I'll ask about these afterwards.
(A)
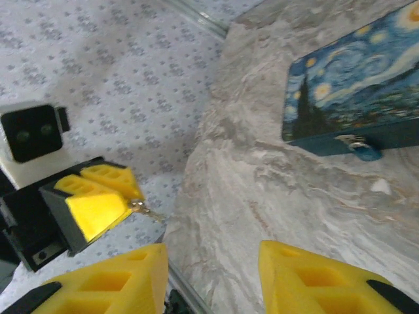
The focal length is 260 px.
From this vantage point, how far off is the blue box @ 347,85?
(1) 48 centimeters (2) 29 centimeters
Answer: (2)
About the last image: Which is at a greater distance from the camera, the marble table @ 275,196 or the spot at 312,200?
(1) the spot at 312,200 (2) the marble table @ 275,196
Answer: (2)
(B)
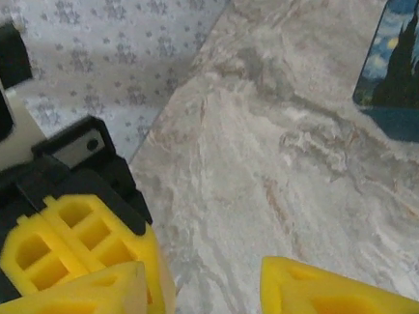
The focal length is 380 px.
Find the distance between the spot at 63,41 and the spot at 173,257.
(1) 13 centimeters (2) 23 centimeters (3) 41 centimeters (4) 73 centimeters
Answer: (3)
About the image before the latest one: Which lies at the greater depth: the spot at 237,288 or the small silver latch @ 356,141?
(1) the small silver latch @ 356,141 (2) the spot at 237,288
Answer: (2)
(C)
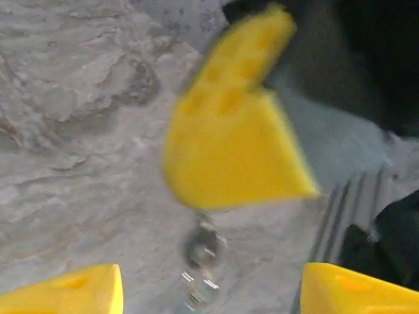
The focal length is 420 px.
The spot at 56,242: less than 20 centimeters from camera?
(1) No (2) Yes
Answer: (1)
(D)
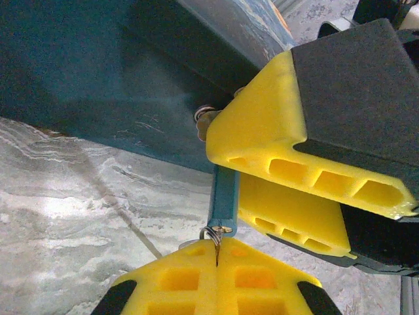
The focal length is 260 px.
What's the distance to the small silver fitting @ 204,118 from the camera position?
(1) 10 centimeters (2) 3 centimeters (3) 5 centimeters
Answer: (1)
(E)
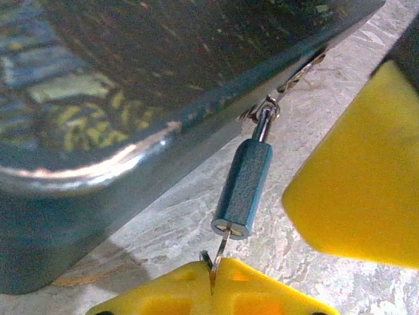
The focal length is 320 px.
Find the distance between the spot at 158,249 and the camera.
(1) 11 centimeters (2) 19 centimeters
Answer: (1)
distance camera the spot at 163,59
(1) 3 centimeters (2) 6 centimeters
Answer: (2)
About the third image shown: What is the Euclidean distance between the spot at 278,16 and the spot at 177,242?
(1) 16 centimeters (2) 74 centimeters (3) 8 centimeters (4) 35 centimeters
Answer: (4)
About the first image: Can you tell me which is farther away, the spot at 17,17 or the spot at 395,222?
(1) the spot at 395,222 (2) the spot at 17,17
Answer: (2)
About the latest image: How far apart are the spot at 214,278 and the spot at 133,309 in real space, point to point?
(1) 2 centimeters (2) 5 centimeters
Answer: (1)
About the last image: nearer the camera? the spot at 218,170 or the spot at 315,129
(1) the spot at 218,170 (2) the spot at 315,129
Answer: (1)
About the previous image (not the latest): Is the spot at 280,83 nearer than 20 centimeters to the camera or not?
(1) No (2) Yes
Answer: (2)
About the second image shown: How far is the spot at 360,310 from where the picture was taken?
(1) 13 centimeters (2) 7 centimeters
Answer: (2)
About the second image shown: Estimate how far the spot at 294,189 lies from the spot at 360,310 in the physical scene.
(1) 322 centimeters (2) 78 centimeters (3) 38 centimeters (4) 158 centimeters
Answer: (3)
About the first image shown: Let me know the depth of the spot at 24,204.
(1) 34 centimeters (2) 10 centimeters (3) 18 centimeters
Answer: (3)
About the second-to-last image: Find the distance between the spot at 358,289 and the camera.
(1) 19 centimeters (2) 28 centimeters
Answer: (2)
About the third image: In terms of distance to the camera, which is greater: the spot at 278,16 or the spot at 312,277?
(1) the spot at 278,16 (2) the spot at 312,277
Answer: (1)
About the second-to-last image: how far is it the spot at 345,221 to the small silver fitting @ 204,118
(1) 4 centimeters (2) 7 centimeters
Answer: (2)
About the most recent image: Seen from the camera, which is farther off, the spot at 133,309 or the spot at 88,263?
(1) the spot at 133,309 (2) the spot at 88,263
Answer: (2)
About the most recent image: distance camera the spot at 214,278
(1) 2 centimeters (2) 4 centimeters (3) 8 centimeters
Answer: (3)
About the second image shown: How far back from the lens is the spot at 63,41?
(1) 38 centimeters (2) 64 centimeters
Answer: (2)
